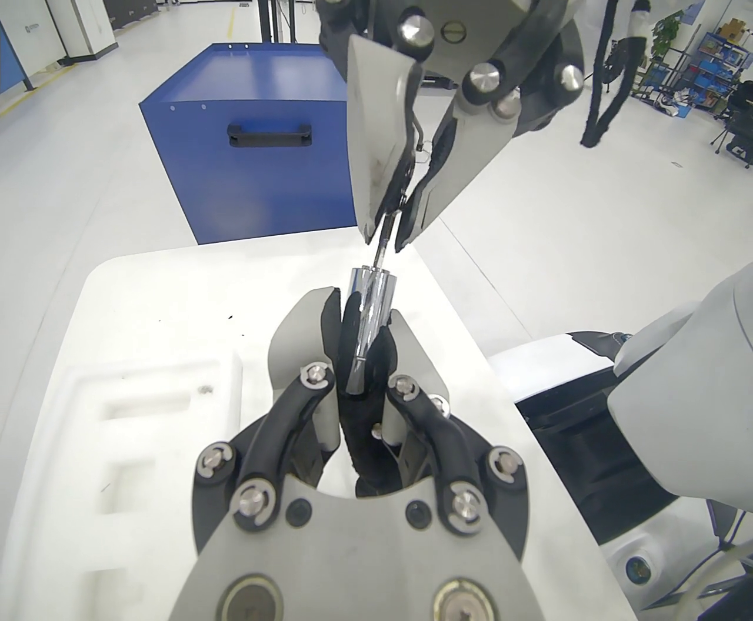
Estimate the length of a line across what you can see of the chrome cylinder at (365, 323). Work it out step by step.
Real span ≈ 5.2 cm
Edges: (354, 394), (375, 267)
Apparent span = √((375 − 354)² + (394 − 267)²) = 129 px
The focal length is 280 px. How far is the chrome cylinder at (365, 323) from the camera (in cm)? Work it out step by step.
Distance = focal length × real span / apparent span = 280 × 5.2 / 129 = 11.3 cm
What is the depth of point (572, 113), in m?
3.48
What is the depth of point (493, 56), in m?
0.09
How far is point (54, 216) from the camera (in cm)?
148.5
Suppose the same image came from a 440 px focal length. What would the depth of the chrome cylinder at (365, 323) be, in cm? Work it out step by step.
Distance = focal length × real span / apparent span = 440 × 5.2 / 129 = 17.7 cm
